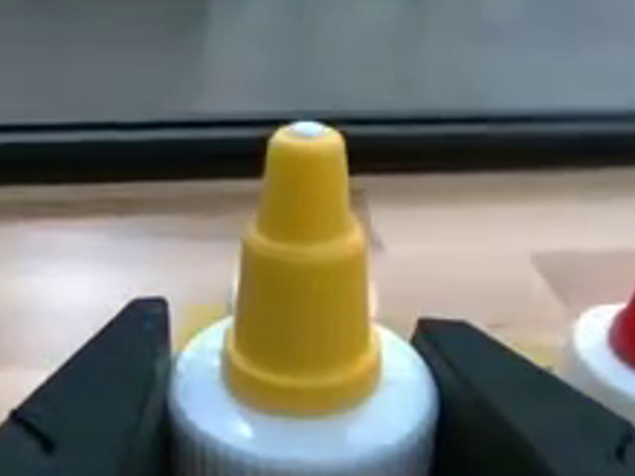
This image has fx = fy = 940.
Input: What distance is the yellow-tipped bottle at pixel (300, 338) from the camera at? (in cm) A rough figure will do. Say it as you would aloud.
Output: Eight centimetres.
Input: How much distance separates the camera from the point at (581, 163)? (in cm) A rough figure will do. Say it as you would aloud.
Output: Forty-one centimetres.
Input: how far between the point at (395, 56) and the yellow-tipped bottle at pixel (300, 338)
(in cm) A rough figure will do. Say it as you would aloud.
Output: Two hundred thirty-four centimetres.
